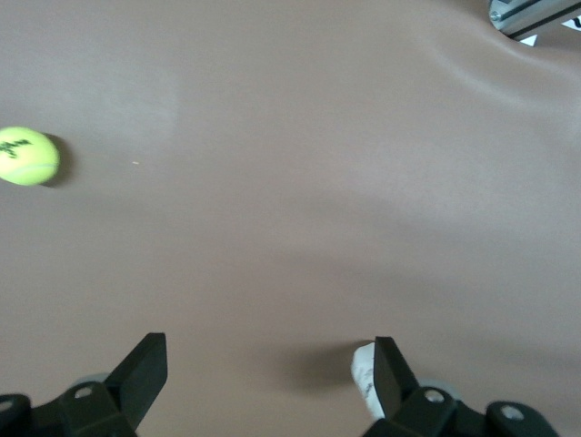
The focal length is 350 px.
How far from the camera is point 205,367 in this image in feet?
1.744

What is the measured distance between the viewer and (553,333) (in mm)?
597

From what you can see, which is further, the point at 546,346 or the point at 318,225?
the point at 546,346

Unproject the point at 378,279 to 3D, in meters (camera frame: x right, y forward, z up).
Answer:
(0.136, 0.540, -0.093)

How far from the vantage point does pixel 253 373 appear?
54.2cm

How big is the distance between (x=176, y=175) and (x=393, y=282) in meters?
0.357

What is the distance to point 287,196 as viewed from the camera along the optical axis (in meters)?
0.501

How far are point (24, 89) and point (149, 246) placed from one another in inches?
9.72

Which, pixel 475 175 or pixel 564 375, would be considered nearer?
pixel 475 175

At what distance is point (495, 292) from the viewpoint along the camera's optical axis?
0.570 m

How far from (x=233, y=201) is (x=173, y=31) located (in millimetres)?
230

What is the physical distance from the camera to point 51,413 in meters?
0.102

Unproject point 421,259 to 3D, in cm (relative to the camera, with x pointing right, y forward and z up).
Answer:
(20.3, 54.3, -6.3)

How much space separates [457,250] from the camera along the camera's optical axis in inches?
21.58

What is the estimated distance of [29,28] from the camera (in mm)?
431

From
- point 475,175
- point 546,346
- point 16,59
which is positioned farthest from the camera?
point 546,346

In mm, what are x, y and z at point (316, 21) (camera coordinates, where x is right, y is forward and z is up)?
(35, 465, 260)

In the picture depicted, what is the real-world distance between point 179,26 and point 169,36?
0.71 inches

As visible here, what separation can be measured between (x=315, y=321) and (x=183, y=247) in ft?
0.744

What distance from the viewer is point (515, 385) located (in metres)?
0.606

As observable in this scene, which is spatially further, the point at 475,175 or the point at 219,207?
the point at 475,175

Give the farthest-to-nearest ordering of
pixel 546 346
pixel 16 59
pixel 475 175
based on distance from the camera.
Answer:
pixel 546 346 > pixel 475 175 > pixel 16 59

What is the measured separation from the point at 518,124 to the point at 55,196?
2.185ft
